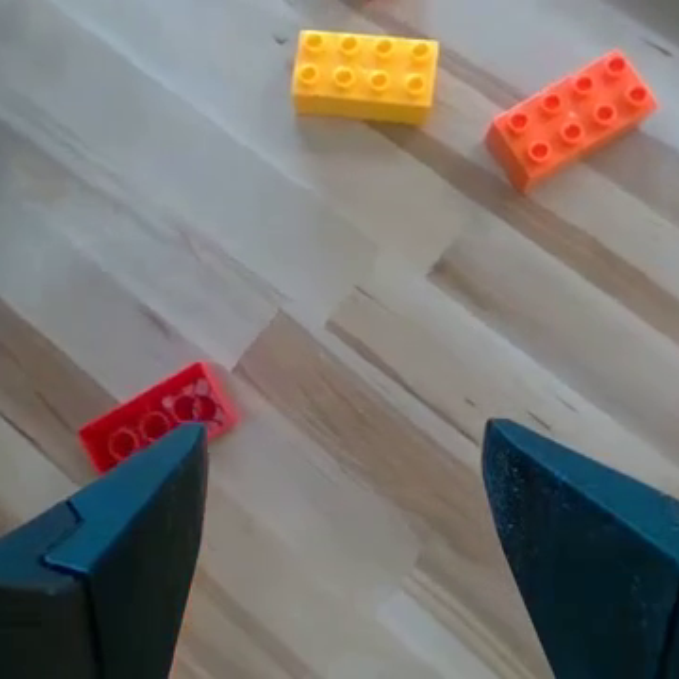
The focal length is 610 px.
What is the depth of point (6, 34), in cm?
32.3
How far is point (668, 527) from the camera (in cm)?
6.7
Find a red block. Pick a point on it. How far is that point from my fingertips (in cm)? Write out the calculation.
Where the fingertips would meet: at (355, 446), depth ≈ 10.9 cm
Red block: at (159, 415), depth ≈ 26.8 cm
Ahead = object depth - fingertip depth = 26.8 - 10.9 = 15.9 cm
Right of the fingertips ≈ -7.0 cm
Down from the fingertips ≈ 1.4 cm
Straight-line distance = √(ahead² + right² + down²) = √(15.9² + (-7.0)² + 1.4²) = 17.4 cm
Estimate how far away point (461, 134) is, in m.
0.294
